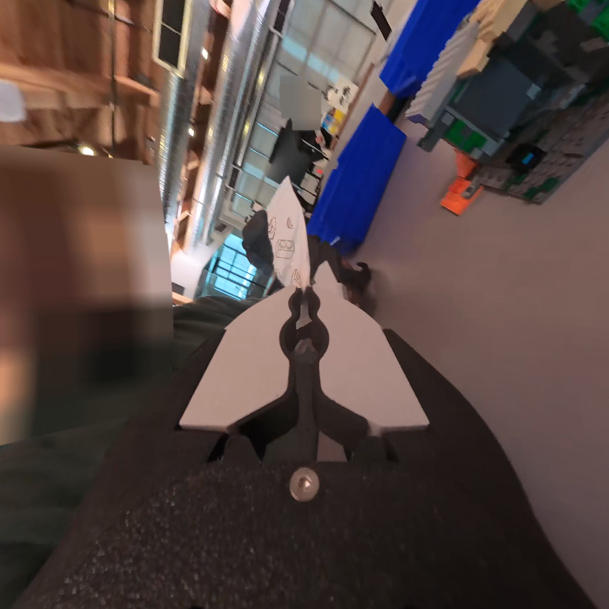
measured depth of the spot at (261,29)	472.1 centimetres
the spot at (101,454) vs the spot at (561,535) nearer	the spot at (561,535)
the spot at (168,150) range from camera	343.4 centimetres
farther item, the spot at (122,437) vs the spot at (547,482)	the spot at (547,482)
